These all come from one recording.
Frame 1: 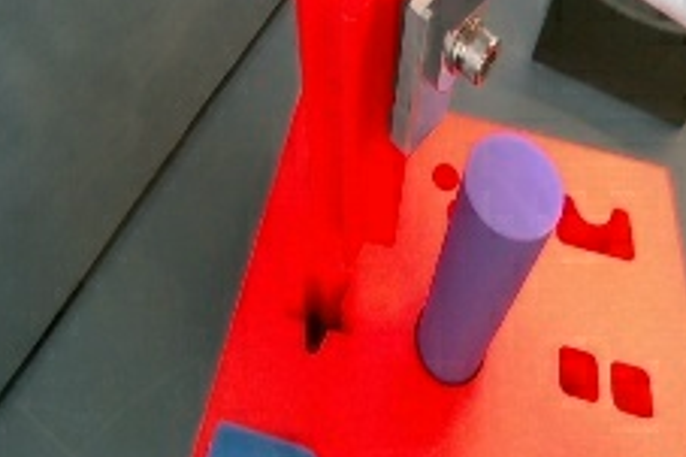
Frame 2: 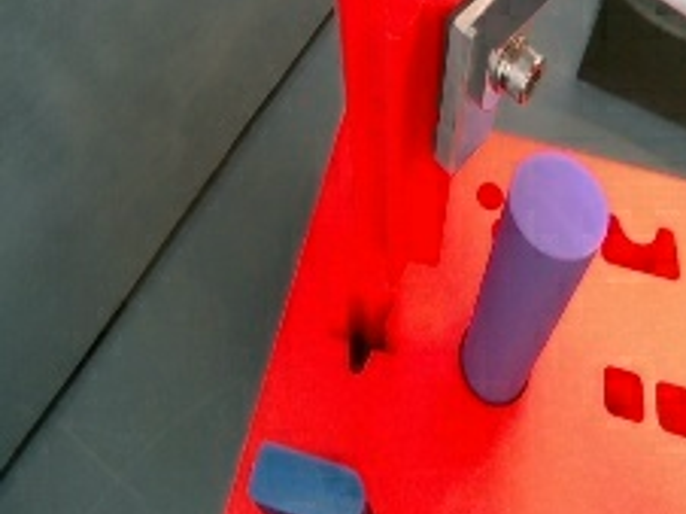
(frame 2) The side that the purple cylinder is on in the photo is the right.
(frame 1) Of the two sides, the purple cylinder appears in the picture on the right.
